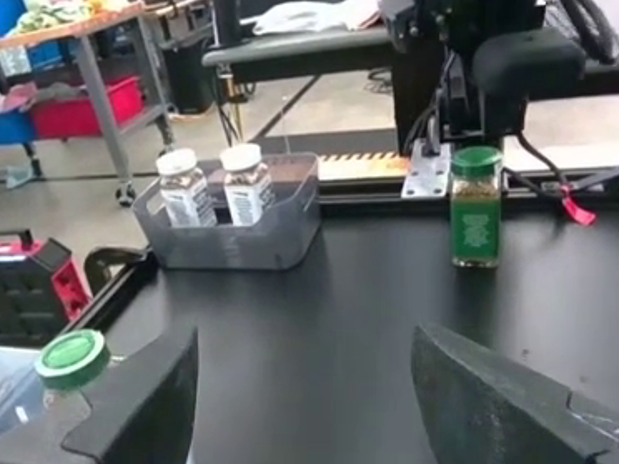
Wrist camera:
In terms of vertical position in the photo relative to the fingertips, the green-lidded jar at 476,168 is further up.
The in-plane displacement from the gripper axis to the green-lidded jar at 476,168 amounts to 7.0 in to the right and 1.4 in down.
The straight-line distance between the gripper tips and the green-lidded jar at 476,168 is 16.1 in.
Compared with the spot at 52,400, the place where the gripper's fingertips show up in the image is higher.
